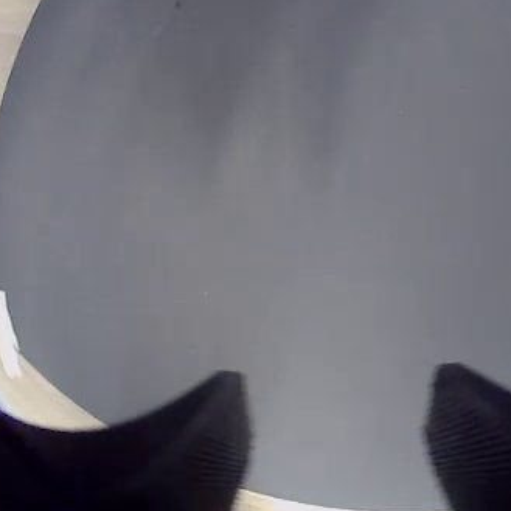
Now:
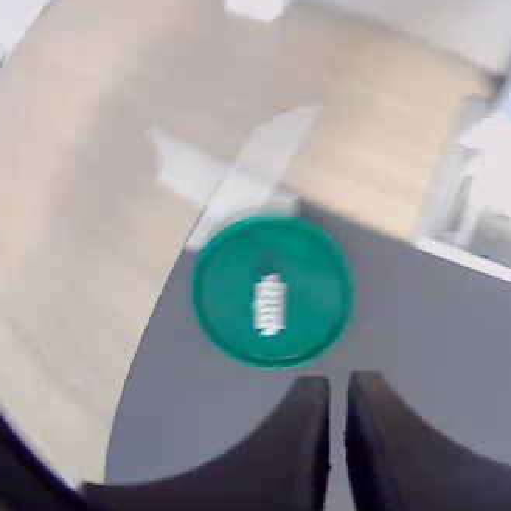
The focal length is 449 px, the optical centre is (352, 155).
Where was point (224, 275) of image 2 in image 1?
out of view
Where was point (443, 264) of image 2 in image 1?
out of view
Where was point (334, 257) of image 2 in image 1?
out of view
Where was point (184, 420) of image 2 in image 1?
out of view
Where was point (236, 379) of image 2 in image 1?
out of view
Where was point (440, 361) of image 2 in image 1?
out of view
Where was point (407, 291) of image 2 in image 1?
out of view
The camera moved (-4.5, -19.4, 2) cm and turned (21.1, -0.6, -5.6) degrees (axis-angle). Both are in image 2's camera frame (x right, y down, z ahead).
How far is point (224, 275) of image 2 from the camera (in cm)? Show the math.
Same point in image 1: out of view, so can't triangulate
Estimated depth ≈ 22.7 cm
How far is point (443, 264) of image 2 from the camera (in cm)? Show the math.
Same point in image 1: out of view, so can't triangulate
Estimated depth ≈ 24.4 cm
